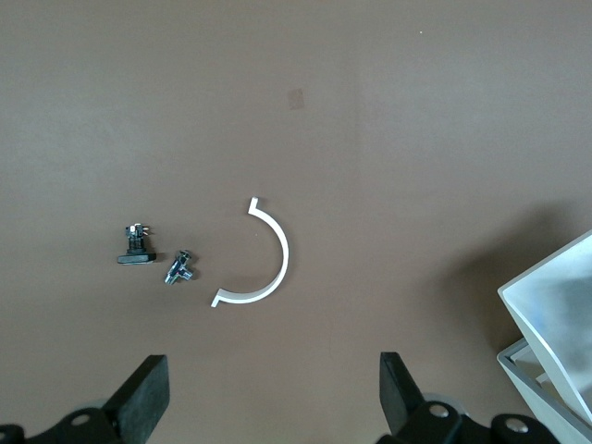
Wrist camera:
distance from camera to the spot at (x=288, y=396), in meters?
I'd estimate 0.646 meters.
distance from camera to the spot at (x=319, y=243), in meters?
I'd estimate 0.599 meters.
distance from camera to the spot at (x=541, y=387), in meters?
I'd estimate 0.539 meters.
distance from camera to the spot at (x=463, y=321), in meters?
I'd estimate 0.626 meters.
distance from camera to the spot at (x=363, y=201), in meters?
I'd estimate 0.588 meters.
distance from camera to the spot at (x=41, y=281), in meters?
I'd estimate 0.603 meters.
